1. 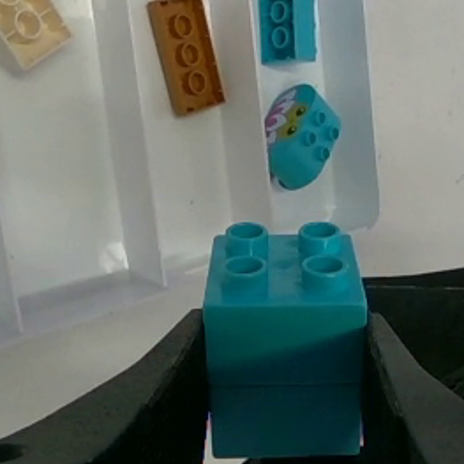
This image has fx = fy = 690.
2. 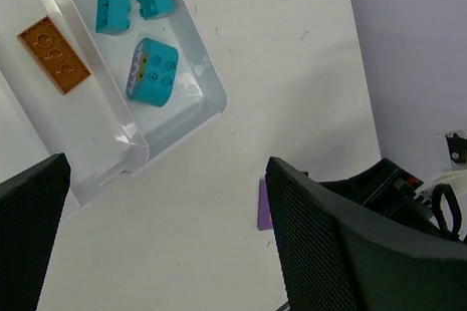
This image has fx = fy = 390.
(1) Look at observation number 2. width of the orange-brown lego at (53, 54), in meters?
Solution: The orange-brown lego at (53, 54) is approximately 0.033 m in width.
